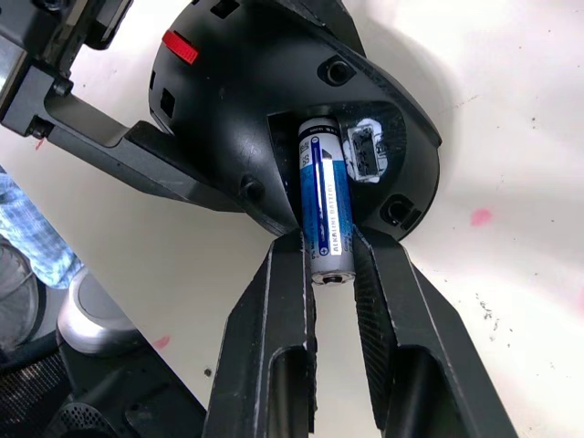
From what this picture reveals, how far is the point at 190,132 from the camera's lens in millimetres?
117

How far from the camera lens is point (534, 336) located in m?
0.108

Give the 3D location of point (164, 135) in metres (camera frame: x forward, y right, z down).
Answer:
(0.120, -0.042, -0.027)

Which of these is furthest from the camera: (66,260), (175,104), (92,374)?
(66,260)

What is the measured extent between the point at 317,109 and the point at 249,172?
27 mm

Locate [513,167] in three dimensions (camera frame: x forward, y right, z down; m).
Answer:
(0.110, 0.068, -0.015)

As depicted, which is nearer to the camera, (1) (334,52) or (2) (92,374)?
(1) (334,52)

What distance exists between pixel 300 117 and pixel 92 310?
291mm

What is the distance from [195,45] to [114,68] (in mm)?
72

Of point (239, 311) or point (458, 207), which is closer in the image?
point (239, 311)

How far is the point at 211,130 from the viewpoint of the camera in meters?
0.112

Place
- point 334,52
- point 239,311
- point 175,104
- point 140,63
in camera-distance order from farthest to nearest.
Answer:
point 140,63 > point 175,104 > point 334,52 > point 239,311

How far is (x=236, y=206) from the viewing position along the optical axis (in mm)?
121

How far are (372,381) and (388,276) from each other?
2.0cm

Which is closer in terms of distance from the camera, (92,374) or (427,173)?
(427,173)

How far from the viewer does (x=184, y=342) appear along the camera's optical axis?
152 millimetres

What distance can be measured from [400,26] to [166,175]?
0.092 m

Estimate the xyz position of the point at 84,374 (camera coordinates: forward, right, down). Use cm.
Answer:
(30.5, -17.7, 13.7)

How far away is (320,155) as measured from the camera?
0.101 metres

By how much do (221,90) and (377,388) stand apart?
0.090m

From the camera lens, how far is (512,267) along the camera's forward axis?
0.110 meters

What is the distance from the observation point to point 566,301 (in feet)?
0.346

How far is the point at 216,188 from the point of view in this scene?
0.381 ft
